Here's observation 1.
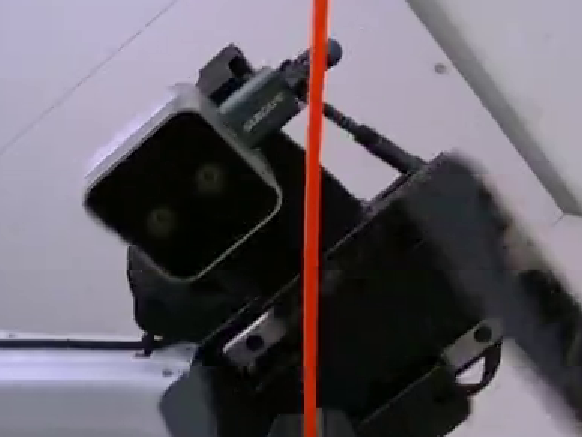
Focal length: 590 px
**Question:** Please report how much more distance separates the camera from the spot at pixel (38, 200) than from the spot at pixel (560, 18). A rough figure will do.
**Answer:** About 0.18m.

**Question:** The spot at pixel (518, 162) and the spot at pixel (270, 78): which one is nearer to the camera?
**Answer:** The spot at pixel (270, 78).

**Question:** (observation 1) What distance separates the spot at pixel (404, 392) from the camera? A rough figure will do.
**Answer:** About 0.18m.

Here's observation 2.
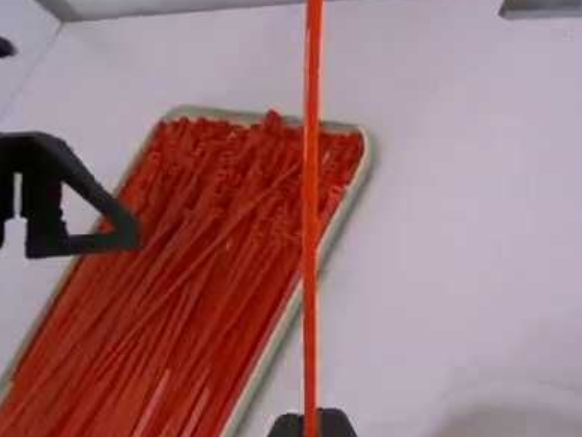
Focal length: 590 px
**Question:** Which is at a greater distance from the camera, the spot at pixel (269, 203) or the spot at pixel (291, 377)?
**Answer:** The spot at pixel (269, 203).

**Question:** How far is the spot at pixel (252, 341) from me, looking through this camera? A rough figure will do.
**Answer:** About 0.37m.

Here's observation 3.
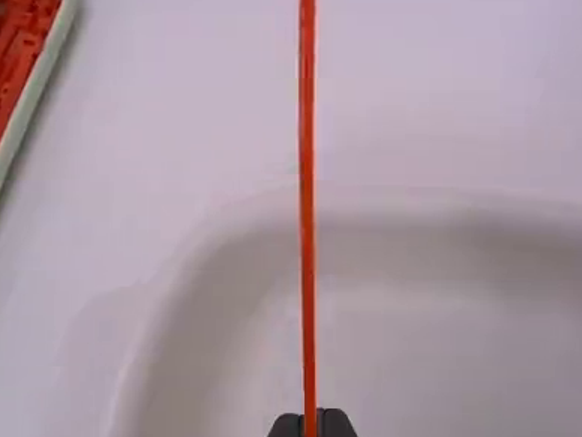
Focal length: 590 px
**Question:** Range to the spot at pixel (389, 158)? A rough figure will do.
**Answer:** About 0.23m.

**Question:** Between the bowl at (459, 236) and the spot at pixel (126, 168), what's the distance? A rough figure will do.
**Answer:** About 0.16m.

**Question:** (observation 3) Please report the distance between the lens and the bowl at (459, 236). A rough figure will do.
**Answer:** About 0.18m.

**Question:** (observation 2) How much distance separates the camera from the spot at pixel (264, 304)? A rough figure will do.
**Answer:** About 0.38m.

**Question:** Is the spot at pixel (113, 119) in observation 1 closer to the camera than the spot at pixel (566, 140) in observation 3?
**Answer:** No.

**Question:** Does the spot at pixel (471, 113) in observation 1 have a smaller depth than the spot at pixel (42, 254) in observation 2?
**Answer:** No.

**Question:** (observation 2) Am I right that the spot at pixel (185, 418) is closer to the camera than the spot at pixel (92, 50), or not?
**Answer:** Yes.

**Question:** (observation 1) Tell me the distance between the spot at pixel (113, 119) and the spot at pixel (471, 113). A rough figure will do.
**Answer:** About 0.51m.

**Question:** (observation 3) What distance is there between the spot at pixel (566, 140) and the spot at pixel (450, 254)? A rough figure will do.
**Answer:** About 0.07m.

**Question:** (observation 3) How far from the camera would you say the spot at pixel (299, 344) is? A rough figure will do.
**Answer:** About 0.21m.

